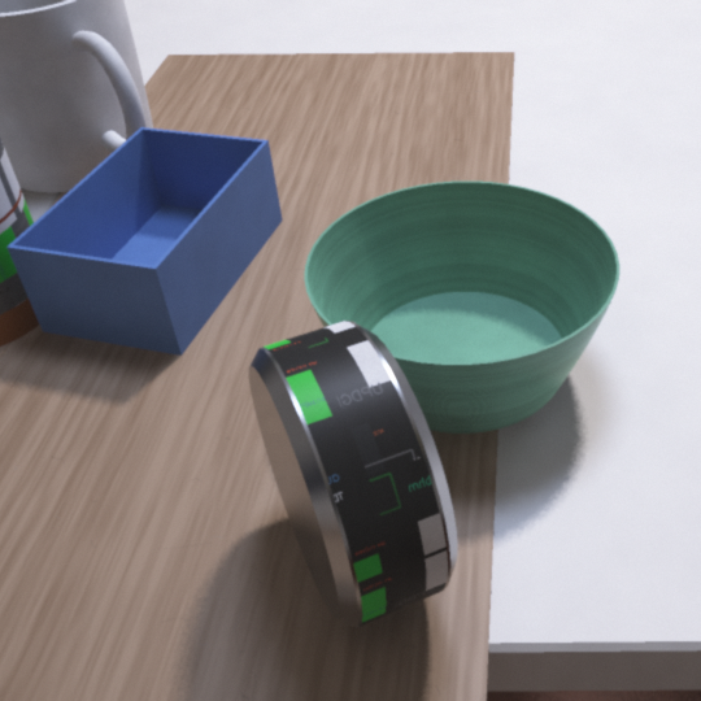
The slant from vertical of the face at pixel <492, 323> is 90 degrees.
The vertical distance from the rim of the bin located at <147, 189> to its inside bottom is 0.043m.
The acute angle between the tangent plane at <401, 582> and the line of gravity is 1 degree.
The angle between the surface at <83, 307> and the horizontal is 90 degrees.
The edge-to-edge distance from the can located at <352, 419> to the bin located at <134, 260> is 0.088m.
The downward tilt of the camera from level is 40 degrees.
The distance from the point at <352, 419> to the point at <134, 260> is 0.242m.
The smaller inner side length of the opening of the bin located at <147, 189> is 0.065m.
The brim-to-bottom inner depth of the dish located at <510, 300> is 0.046m.
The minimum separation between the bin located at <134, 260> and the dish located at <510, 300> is 0.058m.
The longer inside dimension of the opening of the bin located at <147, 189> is 0.103m.
